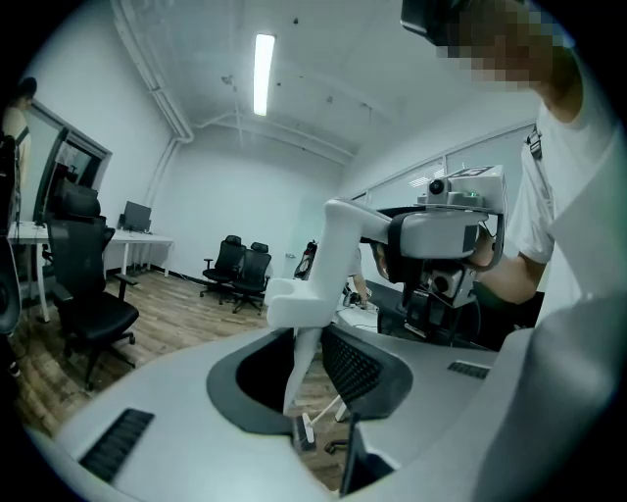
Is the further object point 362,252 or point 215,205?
point 215,205

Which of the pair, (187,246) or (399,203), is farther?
(187,246)

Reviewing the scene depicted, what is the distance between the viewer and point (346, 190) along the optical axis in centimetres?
310.4

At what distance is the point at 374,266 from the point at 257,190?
2680 mm

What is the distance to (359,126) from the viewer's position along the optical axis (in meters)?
2.356

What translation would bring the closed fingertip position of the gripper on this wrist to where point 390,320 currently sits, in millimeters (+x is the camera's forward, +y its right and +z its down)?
(452, 319, 238)

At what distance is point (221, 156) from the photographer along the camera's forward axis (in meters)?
2.574

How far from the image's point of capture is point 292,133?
2.795 meters

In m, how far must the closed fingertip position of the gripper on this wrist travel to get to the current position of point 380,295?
1.606

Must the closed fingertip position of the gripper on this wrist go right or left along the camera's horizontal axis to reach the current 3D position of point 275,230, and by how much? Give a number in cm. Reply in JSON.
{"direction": "left", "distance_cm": 81.2}

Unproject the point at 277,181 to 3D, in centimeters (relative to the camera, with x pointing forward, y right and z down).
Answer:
(298.1, -78.7, -152.3)

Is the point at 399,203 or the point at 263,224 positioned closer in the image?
the point at 399,203

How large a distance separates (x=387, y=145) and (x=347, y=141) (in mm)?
1176

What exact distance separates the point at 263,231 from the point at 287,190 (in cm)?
104.0

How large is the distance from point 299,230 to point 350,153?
6.988ft

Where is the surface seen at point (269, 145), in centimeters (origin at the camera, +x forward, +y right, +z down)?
(286.7, -100.3, -242.3)

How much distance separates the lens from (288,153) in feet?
9.871

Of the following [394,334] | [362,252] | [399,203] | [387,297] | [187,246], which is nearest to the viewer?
[394,334]

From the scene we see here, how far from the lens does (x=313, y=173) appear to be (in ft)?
10.515

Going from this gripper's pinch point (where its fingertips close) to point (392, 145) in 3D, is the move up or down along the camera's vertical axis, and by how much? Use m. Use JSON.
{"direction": "up", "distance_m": 1.746}

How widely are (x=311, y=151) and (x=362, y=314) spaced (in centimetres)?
345.1

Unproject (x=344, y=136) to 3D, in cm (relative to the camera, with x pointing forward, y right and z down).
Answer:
(270.7, 65.6, -250.8)

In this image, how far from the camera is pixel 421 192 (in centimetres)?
134.2

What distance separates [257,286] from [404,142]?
3220 millimetres

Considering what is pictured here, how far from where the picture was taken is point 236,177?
8.925 feet

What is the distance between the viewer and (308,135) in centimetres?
264.3

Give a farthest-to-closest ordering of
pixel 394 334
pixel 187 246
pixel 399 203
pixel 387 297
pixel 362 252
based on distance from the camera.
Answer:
pixel 187 246 > pixel 362 252 > pixel 399 203 > pixel 387 297 > pixel 394 334
